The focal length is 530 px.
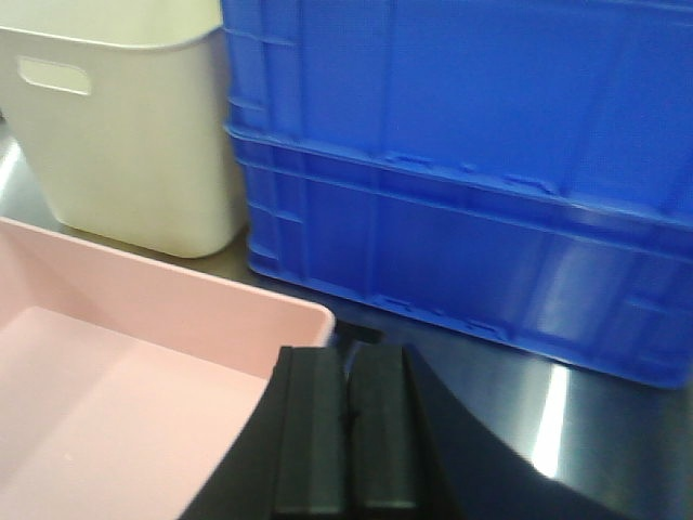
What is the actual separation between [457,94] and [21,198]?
1.797 ft

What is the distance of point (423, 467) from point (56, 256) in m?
0.450

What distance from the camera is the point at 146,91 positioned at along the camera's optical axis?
17.00 inches

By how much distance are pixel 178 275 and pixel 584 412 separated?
1.110 feet

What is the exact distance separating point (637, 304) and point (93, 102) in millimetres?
466

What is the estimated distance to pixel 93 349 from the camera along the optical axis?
0.470 meters

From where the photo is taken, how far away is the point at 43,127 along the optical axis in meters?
0.498

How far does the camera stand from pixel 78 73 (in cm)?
45.2

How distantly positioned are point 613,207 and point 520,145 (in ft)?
0.250

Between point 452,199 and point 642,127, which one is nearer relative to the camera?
point 642,127

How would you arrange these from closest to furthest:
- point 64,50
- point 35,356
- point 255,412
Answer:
point 255,412, point 64,50, point 35,356

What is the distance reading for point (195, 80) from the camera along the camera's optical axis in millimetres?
437

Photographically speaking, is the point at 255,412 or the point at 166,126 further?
the point at 166,126

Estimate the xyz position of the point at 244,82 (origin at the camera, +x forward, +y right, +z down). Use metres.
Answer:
(0.418, -0.079, -0.124)

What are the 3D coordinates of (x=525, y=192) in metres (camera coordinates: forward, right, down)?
(0.380, 0.127, -0.035)

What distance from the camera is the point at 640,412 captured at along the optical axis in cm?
43.4

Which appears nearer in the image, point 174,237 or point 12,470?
point 12,470

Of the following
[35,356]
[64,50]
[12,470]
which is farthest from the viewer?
[35,356]

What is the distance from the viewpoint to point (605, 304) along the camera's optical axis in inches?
16.71

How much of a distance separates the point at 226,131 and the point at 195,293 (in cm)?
16.1

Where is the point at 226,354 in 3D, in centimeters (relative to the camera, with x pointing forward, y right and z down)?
(44.5, -9.9, 9.4)

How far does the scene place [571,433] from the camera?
1.372 ft

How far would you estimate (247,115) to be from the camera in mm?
435
